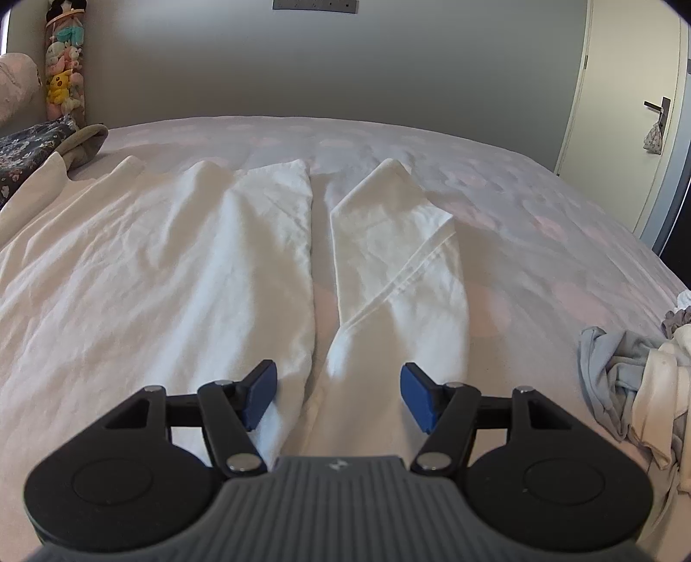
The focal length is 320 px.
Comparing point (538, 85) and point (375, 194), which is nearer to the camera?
point (375, 194)

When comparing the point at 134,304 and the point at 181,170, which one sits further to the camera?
the point at 181,170

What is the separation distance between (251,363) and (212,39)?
5.812ft

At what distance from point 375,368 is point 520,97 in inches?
78.99

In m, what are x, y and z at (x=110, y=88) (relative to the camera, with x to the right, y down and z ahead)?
(-1.323, -1.172, 1.231)

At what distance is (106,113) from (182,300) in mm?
1982

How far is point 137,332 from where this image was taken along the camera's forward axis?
19.0cm

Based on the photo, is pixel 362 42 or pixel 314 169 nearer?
pixel 314 169

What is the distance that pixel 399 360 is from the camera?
0.200 m

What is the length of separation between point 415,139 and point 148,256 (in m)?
0.704

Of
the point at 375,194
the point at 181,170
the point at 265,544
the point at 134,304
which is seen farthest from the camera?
the point at 181,170

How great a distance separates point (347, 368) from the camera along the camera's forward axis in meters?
0.191

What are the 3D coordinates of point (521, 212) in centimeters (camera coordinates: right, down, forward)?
(28.0, -12.2, 43.4)

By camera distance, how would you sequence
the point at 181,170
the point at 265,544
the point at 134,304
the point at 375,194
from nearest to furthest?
the point at 265,544, the point at 134,304, the point at 375,194, the point at 181,170

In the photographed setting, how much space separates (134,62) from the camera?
1.170 m

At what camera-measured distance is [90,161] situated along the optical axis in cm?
47.1

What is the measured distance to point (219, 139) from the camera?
0.591 metres

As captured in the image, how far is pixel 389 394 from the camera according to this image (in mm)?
179

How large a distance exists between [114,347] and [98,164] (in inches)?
19.87

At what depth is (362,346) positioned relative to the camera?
0.206 metres

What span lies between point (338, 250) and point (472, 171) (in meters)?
0.436

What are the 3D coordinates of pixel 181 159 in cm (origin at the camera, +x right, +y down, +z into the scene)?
(-27.1, -22.7, 47.5)

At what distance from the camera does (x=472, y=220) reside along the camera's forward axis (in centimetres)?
37.9
